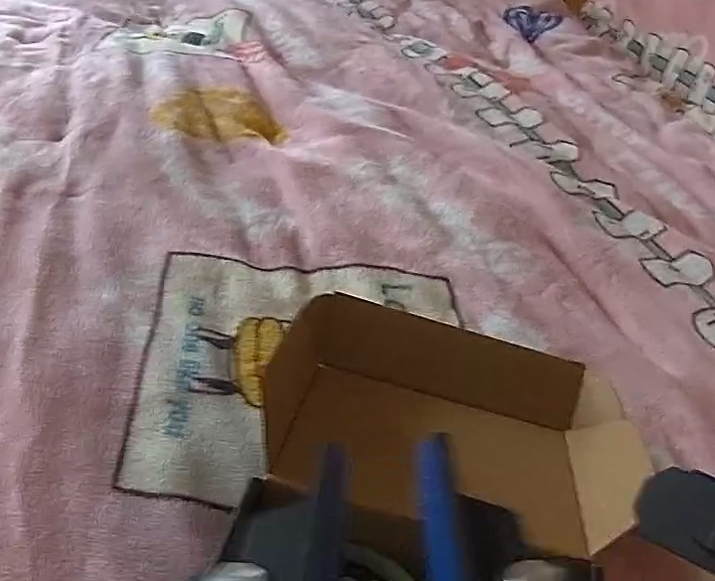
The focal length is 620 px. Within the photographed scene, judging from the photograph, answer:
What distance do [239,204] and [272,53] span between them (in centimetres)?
33.3

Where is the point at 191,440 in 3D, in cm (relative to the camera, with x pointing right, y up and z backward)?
(-7.7, -6.9, -27.3)

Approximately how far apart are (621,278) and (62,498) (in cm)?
39.0

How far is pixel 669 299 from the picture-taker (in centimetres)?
41.6

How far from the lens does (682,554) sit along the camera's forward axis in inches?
4.59

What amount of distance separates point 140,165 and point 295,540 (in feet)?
1.372

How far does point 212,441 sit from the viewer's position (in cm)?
27.6

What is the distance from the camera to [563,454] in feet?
0.974

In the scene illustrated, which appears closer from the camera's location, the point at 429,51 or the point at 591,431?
the point at 591,431

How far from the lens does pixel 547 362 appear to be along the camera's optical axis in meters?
0.323

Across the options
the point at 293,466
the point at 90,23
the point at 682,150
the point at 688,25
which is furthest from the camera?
the point at 688,25

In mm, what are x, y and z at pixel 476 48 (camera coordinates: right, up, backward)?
(168, 347, -829)

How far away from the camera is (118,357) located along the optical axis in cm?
30.2

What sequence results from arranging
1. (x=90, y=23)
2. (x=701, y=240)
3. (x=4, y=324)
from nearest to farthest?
(x=4, y=324) < (x=701, y=240) < (x=90, y=23)

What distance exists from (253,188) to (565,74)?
0.525 metres

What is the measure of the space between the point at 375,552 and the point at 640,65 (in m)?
0.961

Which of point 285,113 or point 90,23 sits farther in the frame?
point 90,23

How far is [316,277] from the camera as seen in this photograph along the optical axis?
387 mm

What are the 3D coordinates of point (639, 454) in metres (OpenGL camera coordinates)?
(0.133, -0.077, -0.264)

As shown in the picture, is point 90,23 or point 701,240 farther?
point 90,23

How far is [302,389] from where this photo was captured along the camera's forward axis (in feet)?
0.951

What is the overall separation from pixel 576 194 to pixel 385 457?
336 millimetres

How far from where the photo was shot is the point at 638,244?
465 millimetres
